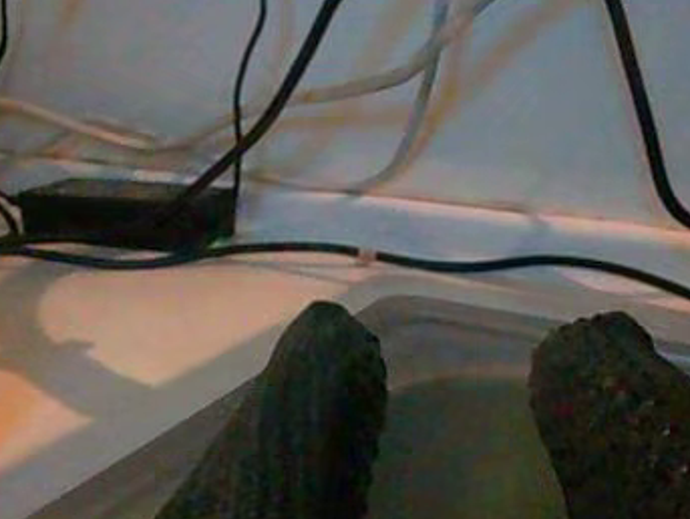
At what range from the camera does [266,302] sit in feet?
1.398

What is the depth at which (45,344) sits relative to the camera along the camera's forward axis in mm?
380

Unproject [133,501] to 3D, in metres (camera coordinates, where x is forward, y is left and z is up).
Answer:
(0.258, 0.066, -0.077)

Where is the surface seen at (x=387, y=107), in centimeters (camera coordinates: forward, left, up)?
(45.6, -2.4, 8.5)

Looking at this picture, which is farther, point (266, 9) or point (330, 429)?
point (266, 9)

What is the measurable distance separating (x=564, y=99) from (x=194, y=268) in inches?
9.07

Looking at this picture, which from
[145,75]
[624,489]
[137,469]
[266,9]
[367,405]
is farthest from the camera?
[145,75]

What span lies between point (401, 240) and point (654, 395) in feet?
1.297

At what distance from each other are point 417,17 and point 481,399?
205 mm

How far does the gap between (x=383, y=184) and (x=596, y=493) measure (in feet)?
1.331

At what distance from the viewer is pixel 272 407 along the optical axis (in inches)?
3.15

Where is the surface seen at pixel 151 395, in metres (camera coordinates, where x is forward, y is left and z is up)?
(0.329, 0.077, -0.055)

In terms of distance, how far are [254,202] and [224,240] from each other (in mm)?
31

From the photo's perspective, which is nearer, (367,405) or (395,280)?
(367,405)

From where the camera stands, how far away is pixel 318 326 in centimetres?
10.1

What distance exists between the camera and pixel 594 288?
418 mm

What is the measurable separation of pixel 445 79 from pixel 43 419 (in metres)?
0.260

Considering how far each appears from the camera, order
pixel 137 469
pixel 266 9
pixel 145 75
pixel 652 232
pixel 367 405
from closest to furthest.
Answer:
pixel 367 405
pixel 137 469
pixel 652 232
pixel 266 9
pixel 145 75

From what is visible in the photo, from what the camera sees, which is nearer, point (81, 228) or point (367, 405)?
point (367, 405)

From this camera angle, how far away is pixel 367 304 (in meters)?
0.419

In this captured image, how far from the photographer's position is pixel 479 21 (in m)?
0.412

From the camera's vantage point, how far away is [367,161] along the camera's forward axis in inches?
18.80

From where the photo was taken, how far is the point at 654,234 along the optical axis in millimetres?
401
